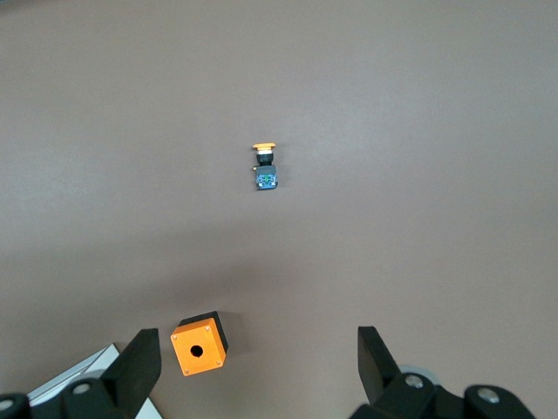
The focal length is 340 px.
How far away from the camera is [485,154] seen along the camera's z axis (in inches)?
23.19

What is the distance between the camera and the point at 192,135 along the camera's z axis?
0.594m

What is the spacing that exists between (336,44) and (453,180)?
0.313 meters

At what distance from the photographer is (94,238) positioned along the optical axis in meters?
0.618

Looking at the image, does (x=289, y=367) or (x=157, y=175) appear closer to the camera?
(x=157, y=175)

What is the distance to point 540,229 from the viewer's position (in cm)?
60.3

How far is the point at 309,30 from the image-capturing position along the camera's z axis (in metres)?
0.570

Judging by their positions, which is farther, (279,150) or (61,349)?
(61,349)

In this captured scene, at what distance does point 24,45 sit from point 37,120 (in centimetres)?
12.7

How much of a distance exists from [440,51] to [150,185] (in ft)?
1.826

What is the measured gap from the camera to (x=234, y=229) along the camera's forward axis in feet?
2.007

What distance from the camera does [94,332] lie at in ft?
2.093

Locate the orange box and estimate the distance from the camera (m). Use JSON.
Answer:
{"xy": [199, 346], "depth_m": 0.573}

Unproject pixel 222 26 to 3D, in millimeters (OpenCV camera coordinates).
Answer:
(-99, -314, 571)

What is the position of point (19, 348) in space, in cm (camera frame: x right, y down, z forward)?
(-50.3, 26.5, 64.3)

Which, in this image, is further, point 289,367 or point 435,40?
point 289,367

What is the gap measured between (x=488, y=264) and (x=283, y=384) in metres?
0.443

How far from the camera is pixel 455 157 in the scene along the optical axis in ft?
1.939
